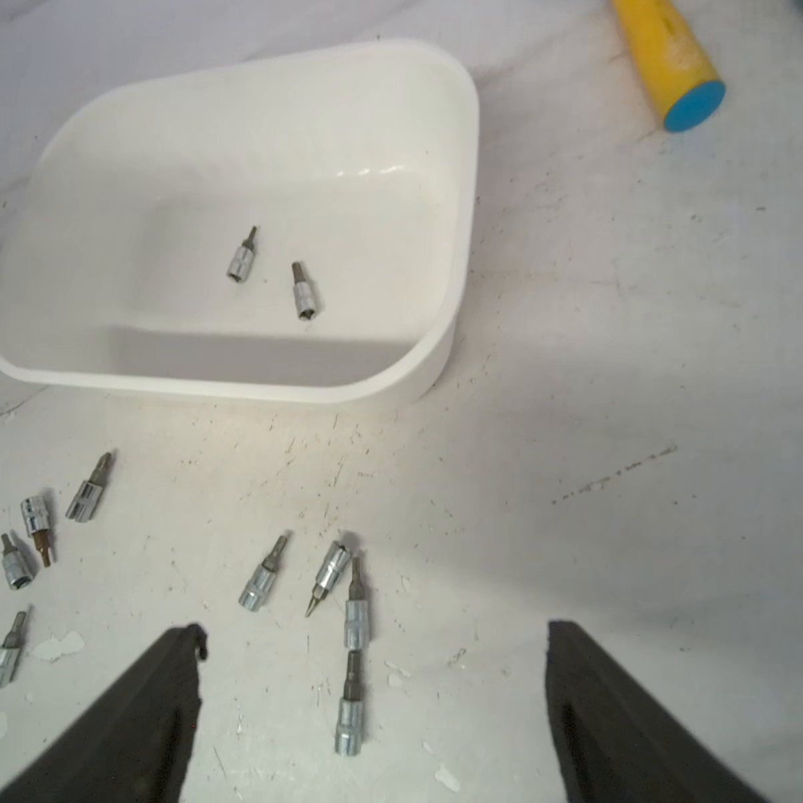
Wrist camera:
**Please estimate how far the yellow handle lies ahead of the gripper tips along its pointing axis.**
Estimated 0.186 meters.

**I need to point straight at the yellow handle. How much left/right, how much up/down?**
Translate 0.143 meters right and 0.117 meters up.

